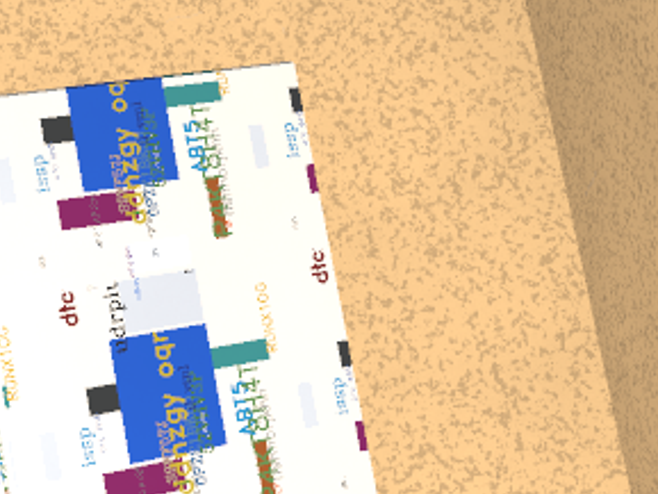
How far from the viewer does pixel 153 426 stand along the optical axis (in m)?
0.359

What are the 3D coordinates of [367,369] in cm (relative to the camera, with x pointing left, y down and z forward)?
(-1.1, 3.7, 44.3)

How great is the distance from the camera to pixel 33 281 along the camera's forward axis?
1.152ft

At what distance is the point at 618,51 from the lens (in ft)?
1.153

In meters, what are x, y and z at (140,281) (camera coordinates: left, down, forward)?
(0.047, 0.009, 0.362)

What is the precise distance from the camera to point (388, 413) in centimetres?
44.2

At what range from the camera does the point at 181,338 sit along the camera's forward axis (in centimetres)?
36.4

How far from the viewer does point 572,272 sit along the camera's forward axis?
0.446m

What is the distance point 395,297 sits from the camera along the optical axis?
1.457 feet

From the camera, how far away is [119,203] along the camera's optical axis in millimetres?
362

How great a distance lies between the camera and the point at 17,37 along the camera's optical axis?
1.463ft
